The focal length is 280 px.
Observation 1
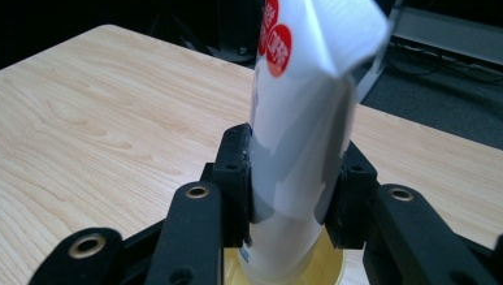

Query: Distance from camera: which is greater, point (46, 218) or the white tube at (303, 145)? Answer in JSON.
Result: {"value": "point (46, 218)"}
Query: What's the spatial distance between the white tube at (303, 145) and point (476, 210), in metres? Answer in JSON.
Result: {"value_m": 0.332}
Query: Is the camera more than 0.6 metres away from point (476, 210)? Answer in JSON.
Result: {"value": false}
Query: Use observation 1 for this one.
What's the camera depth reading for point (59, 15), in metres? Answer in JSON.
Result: {"value_m": 1.043}
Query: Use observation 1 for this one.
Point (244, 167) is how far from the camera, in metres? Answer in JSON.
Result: {"value_m": 0.081}
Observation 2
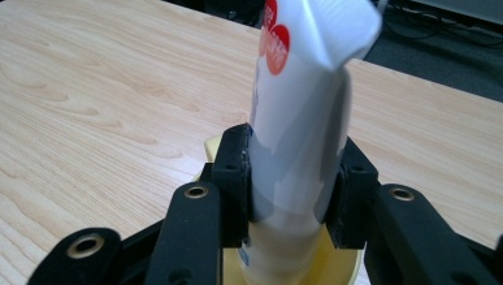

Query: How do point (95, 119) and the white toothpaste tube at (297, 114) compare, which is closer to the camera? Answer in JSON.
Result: {"value": "white toothpaste tube at (297, 114)"}
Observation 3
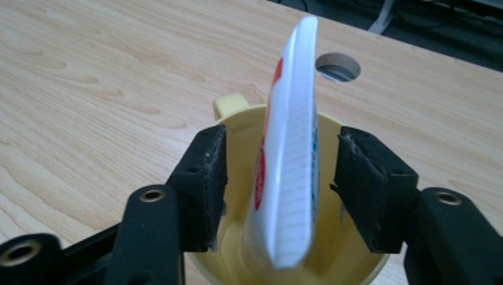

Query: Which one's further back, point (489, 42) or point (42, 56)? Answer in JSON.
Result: {"value": "point (489, 42)"}
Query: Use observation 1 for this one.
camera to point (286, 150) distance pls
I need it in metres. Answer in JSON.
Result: {"value_m": 0.067}
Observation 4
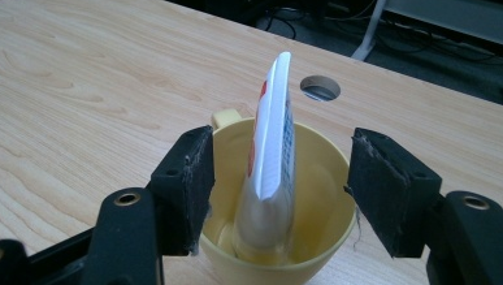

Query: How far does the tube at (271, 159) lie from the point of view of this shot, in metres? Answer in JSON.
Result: {"value_m": 0.074}
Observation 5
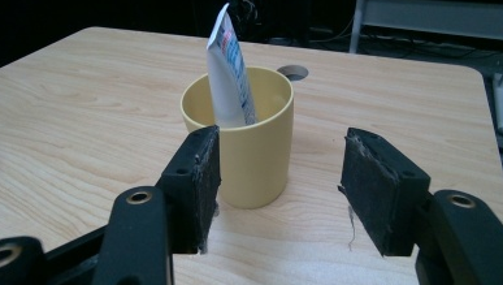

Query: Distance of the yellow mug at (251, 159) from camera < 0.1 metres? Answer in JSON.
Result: {"value": false}
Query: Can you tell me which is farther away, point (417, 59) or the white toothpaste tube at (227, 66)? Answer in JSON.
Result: {"value": "point (417, 59)"}
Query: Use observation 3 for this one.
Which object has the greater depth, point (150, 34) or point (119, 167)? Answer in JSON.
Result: {"value": "point (150, 34)"}
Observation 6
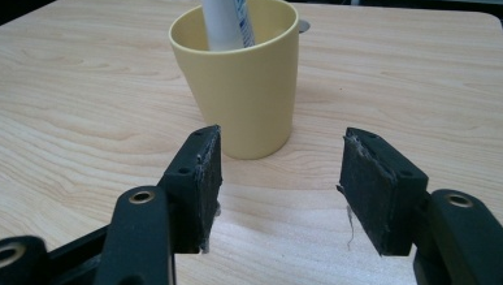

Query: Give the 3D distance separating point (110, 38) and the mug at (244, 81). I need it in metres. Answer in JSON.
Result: {"value_m": 0.369}
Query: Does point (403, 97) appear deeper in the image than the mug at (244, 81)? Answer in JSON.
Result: {"value": true}
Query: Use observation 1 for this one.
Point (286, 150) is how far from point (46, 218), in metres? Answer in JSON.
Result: {"value_m": 0.336}
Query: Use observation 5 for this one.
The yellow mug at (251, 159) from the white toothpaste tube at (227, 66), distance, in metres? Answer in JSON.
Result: {"value_m": 0.070}
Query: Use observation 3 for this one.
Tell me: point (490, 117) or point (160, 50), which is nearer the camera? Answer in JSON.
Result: {"value": "point (490, 117)"}
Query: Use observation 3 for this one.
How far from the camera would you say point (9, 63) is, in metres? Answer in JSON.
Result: {"value_m": 0.314}
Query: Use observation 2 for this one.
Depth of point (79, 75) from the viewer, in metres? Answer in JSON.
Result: {"value_m": 0.354}
